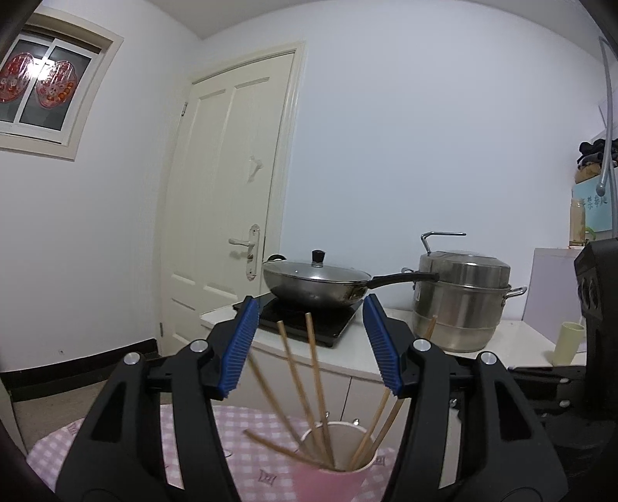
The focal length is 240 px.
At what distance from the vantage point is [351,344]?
1.747 feet

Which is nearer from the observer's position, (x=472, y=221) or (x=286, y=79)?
(x=472, y=221)

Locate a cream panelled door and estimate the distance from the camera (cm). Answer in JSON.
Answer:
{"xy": [228, 201], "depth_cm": 112.3}

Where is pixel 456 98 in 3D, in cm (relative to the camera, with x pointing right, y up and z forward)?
(62.2, 63.2, 71.6)

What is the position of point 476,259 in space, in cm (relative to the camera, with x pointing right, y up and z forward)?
(40.2, -2.6, 47.7)

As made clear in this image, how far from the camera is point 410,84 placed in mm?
783

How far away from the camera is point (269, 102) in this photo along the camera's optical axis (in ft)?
3.389

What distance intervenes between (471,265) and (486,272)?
4.5cm

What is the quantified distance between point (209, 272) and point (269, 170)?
61.2cm

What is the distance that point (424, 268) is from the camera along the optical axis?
1.861 ft

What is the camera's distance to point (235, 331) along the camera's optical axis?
0.317 ft

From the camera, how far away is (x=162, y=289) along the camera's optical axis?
1355mm

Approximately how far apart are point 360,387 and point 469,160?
86.0 cm

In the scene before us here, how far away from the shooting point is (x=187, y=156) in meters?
1.252

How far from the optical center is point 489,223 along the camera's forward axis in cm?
70.9

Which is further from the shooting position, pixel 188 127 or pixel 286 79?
pixel 188 127

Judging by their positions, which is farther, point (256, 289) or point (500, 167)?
point (256, 289)

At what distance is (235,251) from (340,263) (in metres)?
0.507

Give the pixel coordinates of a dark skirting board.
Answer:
[76,367]
